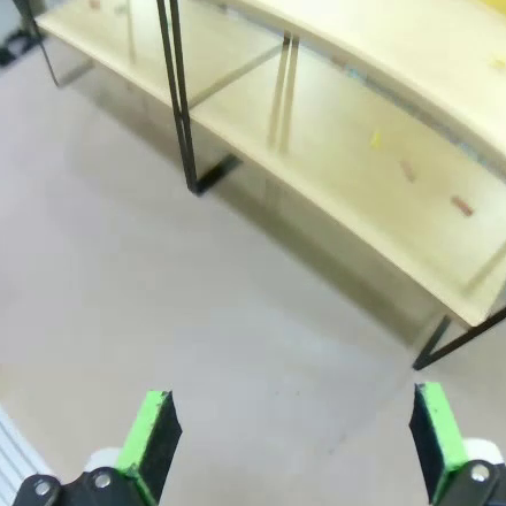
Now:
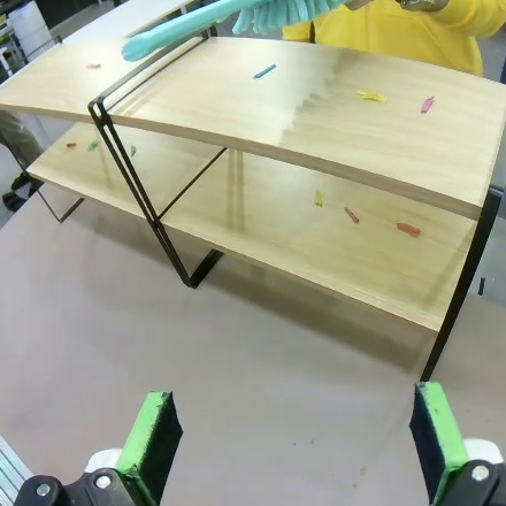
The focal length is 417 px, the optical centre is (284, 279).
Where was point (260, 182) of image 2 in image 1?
[312, 101]
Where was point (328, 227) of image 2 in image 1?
[379, 176]
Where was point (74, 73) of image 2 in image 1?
out of view
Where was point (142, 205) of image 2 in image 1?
[173, 89]
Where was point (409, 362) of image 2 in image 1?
[411, 336]
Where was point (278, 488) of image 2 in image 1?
[252, 438]
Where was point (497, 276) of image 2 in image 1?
hidden
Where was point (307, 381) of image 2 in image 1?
[304, 328]
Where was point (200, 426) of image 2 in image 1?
[178, 352]
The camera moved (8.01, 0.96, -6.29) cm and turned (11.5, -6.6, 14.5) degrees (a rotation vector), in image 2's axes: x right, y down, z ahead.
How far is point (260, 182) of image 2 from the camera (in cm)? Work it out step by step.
Match in image 1: (312, 101)
Lens distortion: too large to triangulate
Estimated depth ≈ 57.0 cm
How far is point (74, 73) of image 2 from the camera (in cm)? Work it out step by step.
Match in image 1: out of view, so can't triangulate
Estimated depth ≈ 51.1 cm
